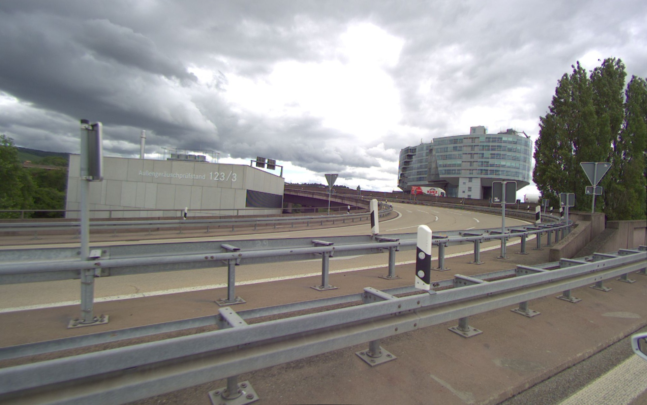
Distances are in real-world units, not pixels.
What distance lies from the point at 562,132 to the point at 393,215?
17.3 meters

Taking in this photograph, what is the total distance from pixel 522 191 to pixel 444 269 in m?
82.7

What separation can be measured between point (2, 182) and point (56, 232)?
52082mm

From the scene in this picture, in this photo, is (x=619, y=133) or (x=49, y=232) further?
(x=619, y=133)

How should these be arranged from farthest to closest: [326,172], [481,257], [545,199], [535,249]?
[545,199] > [326,172] > [535,249] > [481,257]

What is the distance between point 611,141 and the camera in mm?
35206

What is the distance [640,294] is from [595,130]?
110 feet

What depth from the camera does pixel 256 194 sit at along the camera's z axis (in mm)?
61460

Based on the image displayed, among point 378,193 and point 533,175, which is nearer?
point 533,175

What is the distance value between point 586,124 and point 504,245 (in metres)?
29.5

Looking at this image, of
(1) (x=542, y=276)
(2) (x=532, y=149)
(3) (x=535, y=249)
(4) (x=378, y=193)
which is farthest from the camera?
(4) (x=378, y=193)

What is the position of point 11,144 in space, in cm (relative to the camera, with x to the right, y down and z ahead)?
(-4426, -811, 4665)

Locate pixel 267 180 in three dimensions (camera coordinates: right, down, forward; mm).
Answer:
(-11782, -4844, 67024)

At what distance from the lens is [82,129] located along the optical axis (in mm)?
3013

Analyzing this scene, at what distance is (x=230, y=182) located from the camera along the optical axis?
2206 inches

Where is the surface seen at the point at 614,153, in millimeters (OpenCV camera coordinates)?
(29464, -5046, 33874)

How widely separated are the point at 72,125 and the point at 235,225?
51.3 ft

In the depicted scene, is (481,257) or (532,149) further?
(532,149)

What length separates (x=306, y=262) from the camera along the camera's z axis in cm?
700

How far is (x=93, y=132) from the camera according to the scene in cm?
290

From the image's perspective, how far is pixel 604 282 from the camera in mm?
6089

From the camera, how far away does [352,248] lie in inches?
212

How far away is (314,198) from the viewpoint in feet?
258
